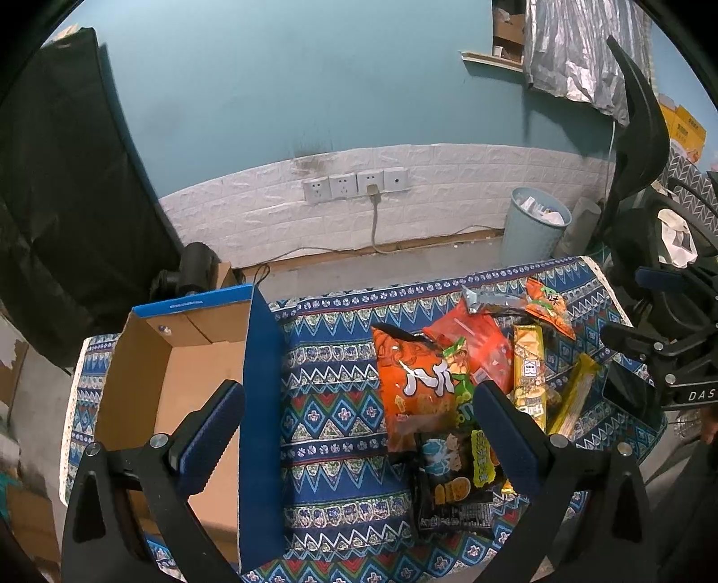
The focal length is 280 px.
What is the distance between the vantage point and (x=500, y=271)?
425 millimetres

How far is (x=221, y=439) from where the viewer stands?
0.259 ft

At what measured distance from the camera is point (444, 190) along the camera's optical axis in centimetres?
87.1

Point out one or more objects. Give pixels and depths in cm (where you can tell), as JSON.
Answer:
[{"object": "patterned cloth", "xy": [332, 412], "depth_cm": 30.9}, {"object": "light blue waste bin", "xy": [534, 233], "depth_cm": 74.6}, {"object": "orange chip bag", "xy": [413, 385], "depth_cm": 26.8}, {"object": "cable", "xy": [374, 221]}, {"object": "black office chair", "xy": [642, 147]}, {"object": "open blue cardboard box", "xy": [197, 389], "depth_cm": 34.6}]

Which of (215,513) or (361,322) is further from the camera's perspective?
(361,322)

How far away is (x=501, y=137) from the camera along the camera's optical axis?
0.712m

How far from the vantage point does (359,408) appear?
31.8 centimetres

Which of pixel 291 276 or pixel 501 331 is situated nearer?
pixel 501 331

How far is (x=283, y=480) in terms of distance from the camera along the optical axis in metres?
0.263

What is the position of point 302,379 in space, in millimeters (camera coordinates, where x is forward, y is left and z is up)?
(331, 68, -96)

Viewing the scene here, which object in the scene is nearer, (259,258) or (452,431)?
(452,431)

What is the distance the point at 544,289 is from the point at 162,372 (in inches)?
24.57

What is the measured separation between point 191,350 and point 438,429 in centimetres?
38.4

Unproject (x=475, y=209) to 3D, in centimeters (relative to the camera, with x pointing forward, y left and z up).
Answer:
(94.5, -45.1, 35.5)

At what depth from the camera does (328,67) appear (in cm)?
52.3

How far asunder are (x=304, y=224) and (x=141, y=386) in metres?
0.738

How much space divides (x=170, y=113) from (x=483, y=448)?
99.0cm

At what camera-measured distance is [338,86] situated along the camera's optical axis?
1.879 ft
